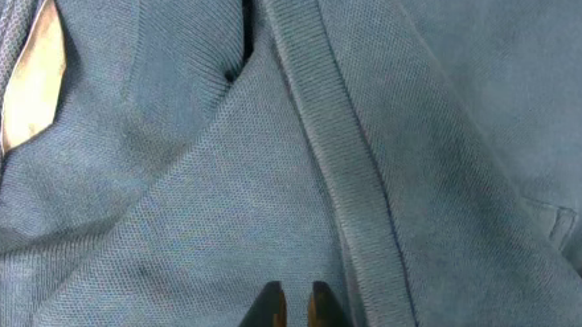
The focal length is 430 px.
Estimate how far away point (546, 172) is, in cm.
18.6
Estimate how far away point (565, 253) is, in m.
0.196
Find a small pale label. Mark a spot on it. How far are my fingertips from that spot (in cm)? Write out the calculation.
Where the fingertips would meet: pixel (296, 302), depth ≈ 9.5 cm
Small pale label: pixel (31, 97), depth ≈ 13.3 cm
Ahead = object depth - fingertip depth = 13.3 - 9.5 = 3.8 cm
Right of the fingertips ≈ -8.3 cm
Down from the fingertips ≈ -5.0 cm
Straight-line distance = √(ahead² + right² + down²) = √(3.8² + (-8.3)² + (-5.0)²) = 10.4 cm
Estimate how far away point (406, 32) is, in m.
0.151
